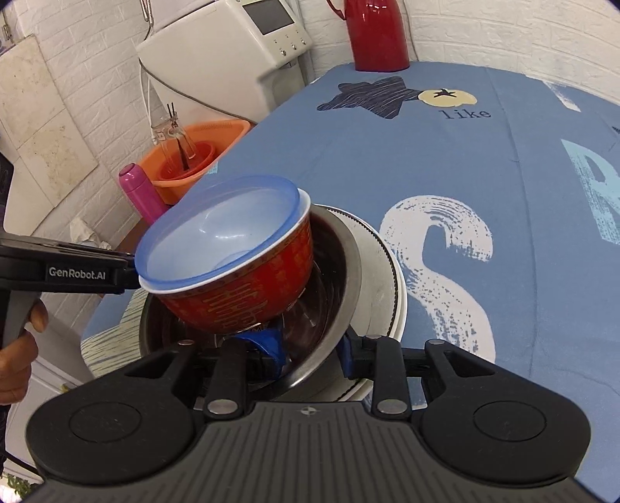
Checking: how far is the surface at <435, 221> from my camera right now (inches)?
9.6
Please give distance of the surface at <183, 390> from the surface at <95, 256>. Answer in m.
0.091
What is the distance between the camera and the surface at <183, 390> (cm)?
6.7
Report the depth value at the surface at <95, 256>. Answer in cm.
11.2
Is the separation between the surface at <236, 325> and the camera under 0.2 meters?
Yes
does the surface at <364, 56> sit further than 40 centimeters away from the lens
Yes
